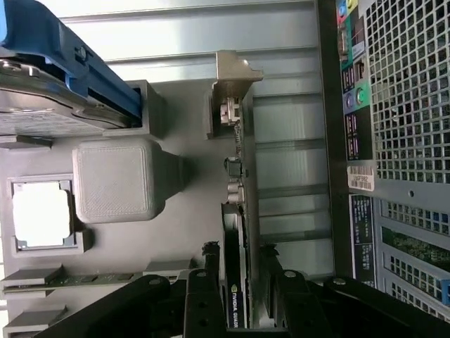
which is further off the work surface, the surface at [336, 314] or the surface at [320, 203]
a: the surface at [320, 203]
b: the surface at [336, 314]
b
